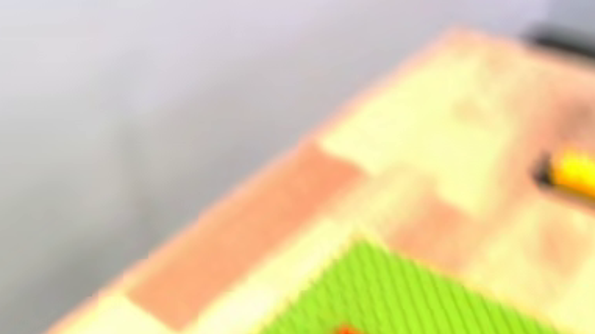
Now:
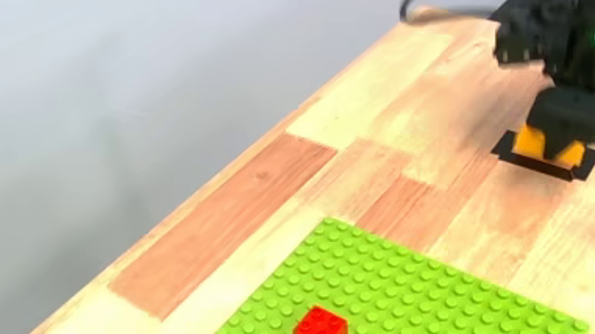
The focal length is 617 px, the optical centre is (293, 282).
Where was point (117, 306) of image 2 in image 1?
[133, 316]
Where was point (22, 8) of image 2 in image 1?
[55, 11]
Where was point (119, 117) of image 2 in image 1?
[142, 127]
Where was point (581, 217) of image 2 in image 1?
out of view
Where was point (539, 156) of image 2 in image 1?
[581, 189]
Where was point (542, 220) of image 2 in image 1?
[584, 254]
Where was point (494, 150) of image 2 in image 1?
[534, 181]
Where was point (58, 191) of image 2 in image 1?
[75, 197]
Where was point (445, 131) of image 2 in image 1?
[482, 157]
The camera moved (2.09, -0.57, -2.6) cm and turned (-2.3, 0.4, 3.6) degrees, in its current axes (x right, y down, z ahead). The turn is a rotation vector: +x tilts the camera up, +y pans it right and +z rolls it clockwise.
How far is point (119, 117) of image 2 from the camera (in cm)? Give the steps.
Match in image 1: (142, 127)
Lens distortion: small
Without the rotation = (142, 127) rotated by (2.3, -0.4, -3.6) degrees = (125, 110)
Shift in y = 110 - 117 = -7 px, too small to triangulate
Depth by eye ≈ 119.5 cm
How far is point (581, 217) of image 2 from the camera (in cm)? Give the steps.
Match in image 1: out of view, so can't triangulate
Depth by eye ≈ 57.0 cm
